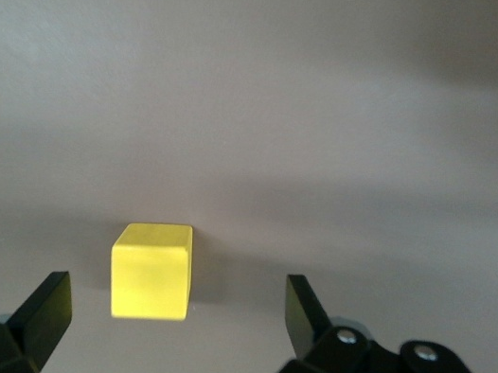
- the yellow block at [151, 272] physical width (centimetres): 5.2
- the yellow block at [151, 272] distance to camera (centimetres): 23.4
